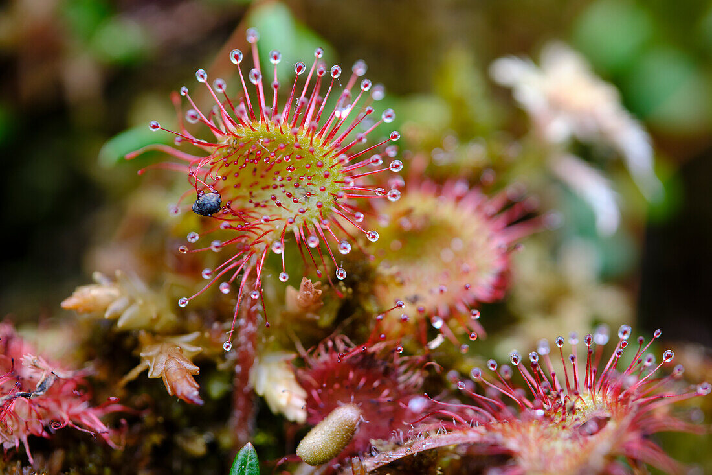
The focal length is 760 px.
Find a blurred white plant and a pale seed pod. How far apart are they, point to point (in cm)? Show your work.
Blurred white plant: pixel (582, 120), depth ≈ 5.3 cm
Pale seed pod: pixel (329, 435), depth ≈ 3.3 cm
Difference in the image plane ≈ 2.4 cm
Depth difference = 5.3 − 3.3 = 2.0 cm
Total distance = √(difference in the image plane² + depth difference²) = √(2.4² + 2.0²) = 3.1 cm
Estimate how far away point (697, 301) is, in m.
0.056
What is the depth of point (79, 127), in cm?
5.7
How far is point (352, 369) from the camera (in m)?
0.036
